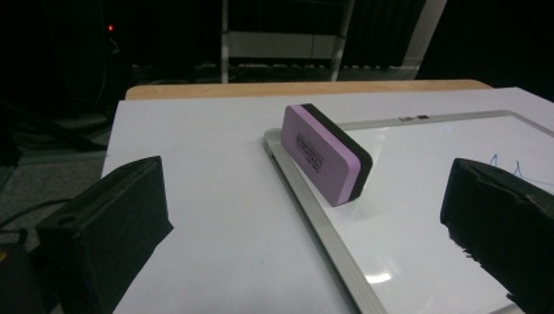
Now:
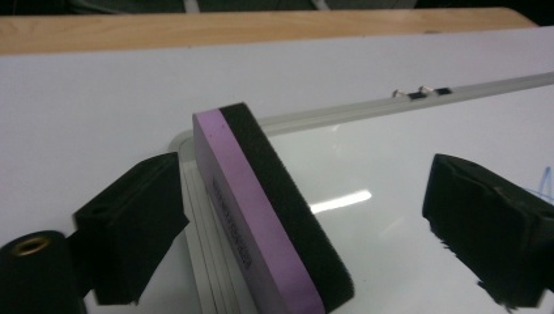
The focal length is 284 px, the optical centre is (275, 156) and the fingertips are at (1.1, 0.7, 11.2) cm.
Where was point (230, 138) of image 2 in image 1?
[308, 113]
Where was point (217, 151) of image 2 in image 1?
[303, 116]
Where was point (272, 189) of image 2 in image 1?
[333, 130]
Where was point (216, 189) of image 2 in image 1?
[299, 139]
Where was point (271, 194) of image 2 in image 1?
[333, 132]
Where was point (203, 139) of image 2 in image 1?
[292, 114]
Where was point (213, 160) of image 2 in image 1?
[300, 120]
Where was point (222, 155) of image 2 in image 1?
[306, 117]
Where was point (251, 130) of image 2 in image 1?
[318, 113]
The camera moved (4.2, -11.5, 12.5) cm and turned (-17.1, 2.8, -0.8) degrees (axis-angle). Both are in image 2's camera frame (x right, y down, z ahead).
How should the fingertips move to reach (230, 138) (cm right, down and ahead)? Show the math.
Same point in image 1: (308, 113)
Lens distortion: small
Corrected for the turn = (308, 113) rotated by (17.1, -2.8, 0.8) degrees = (298, 20)
Disparity in y = 20 - 138 = -118 px
Pixels from centre = 20 - 156 = -136 px
Depth = (focal length × move down - pixels from centre × move ahead) / disparity = (284 × (-11.5) - (-136) × 12.5) / (-118) = (-3266 - (-1700)) / (-118) = -1566 / (-118) = 13.3 cm
Right of the camera = (x - centre x) × depth / focal length = (230 - 275) × 13.3 / 284 = -2.1 cm
Down from the camera = (y - centre y) × depth / focal length = (138 - 156) × 13.3 / 284 = -0.8 cm
From the fingertips = (right, down, depth) - fingertips = (-2.1, -0.8, 13.3) - (1.1, 0.7, 11.2) = (-3.2, -1.5, 2.1) cm
Is that point where the fingertips would close? no
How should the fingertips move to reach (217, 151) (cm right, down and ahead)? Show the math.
Same point in image 1: (303, 116)
Lens distortion: small
Corrected for the turn = (303, 116) rotated by (17.1, -2.8, 0.8) degrees = (292, 24)
Disparity in y = 24 - 151 = -127 px
Pixels from centre = 24 - 156 = -132 px
Depth = (focal length × move down - pixels from centre × move ahead) / disparity = (284 × (-11.5) - (-132) × 12.5) / (-127) = (-3266 - (-1650)) / (-127) = -1616 / (-127) = 12.7 cm
Right of the camera = (x - centre x) × depth / focal length = (217 - 275) × 12.7 / 284 = -2.6 cm
Down from the camera = (y - centre y) × depth / focal length = (151 - 156) × 12.7 / 284 = -0.2 cm
From the fingertips = (right, down, depth) - fingertips = (-2.6, -0.2, 12.7) - (1.1, 0.7, 11.2) = (-3.7, -0.9, 1.5) cm
Is that point where the fingertips would close? no
